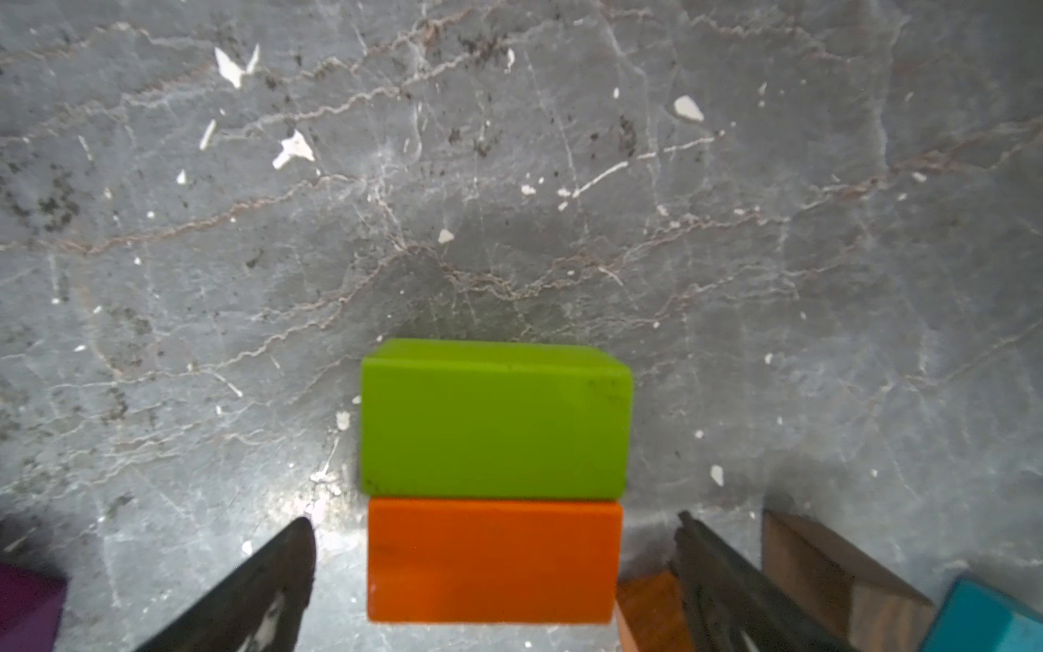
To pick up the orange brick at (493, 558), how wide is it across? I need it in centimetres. 2.8 centimetres wide.
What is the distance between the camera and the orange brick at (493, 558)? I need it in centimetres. About 8.4 centimetres.
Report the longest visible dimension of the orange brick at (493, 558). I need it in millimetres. About 58 millimetres, I think.
